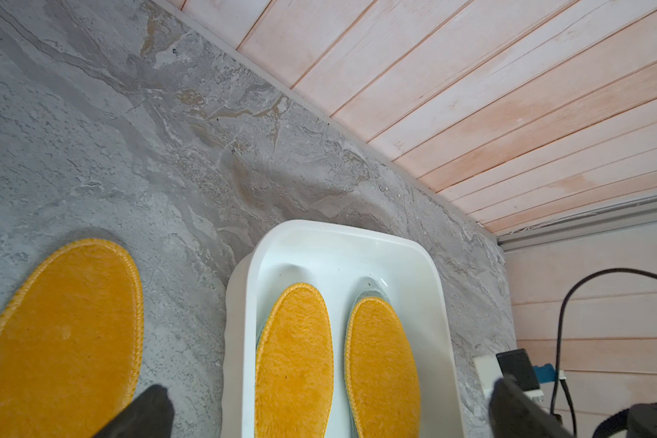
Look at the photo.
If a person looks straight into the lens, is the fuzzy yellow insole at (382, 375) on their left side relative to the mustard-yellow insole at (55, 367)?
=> yes
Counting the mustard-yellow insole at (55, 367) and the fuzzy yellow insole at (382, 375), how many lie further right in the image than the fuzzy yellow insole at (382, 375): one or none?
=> none
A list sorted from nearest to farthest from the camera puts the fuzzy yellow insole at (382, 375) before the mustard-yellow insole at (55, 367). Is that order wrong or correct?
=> wrong
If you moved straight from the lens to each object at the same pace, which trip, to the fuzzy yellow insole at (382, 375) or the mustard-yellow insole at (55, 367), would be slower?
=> the fuzzy yellow insole
